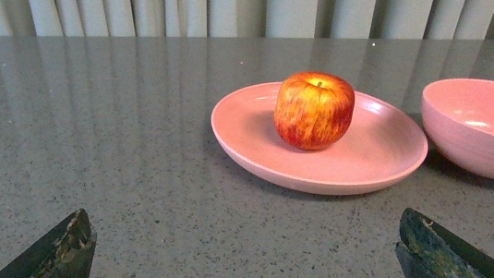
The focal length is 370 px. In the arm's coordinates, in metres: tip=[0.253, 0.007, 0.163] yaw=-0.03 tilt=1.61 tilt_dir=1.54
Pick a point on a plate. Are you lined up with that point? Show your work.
Plate: at (383, 147)
Spot straight below the gripper: below the picture
Error right in the picture ≈ 0.161 m
Error up in the picture ≈ 0.221 m
Picture right, in the arm's axes = (cos(yaw), sin(yaw)) = (cos(-0.03), sin(-0.03)) = (1.000, -0.030)
Picture up, in the arm's axes = (-sin(yaw), cos(yaw)) = (0.030, 1.000)
Move = error right × picture right + error up × picture up = 0.161 × (1.000, -0.030) + 0.221 × (0.030, 1.000) = (0.168, 0.216) m
Target = tip + move = (0.253, 0.007) + (0.168, 0.216) = (0.421, 0.223) m
Distance to move = √(0.168² + 0.216²) = 0.274 m
Lined up (within 0.02 m)? 0.274 ≥ 0.02, so no
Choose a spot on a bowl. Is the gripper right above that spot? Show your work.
Bowl: at (461, 108)
Spot straight below the gripper: below the picture
Error right in the picture ≈ 0.256 m
Error up in the picture ≈ 0.266 m
Picture right, in the arm's axes = (cos(yaw), sin(yaw)) = (cos(-0.03), sin(-0.03)) = (1.000, -0.030)
Picture up, in the arm's axes = (-sin(yaw), cos(yaw)) = (0.030, 1.000)
Move = error right × picture right + error up × picture up = 0.256 × (1.000, -0.030) + 0.266 × (0.030, 1.000) = (0.264, 0.258) m
Target = tip + move = (0.253, 0.007) + (0.264, 0.258) = (0.517, 0.265) m
Distance to move = √(0.264² + 0.258²) = 0.369 m
Lined up (within 0.02 m)? 0.369 ≥ 0.02, so no
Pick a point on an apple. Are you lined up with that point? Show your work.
Apple: at (313, 112)
Spot straight below the gripper: below the picture
Error right in the picture ≈ 0.083 m
Error up in the picture ≈ 0.203 m
Picture right, in the arm's axes = (cos(yaw), sin(yaw)) = (cos(-0.03), sin(-0.03)) = (1.000, -0.030)
Picture up, in the arm's axes = (-sin(yaw), cos(yaw)) = (0.030, 1.000)
Move = error right × picture right + error up × picture up = 0.083 × (1.000, -0.030) + 0.203 × (0.030, 1.000) = (0.089, 0.201) m
Target = tip + move = (0.253, 0.007) + (0.089, 0.201) = (0.342, 0.208) m
Distance to move = √(0.089² + 0.201²) = 0.220 m
Lined up (within 0.02 m)? 0.220 ≥ 0.02, so no
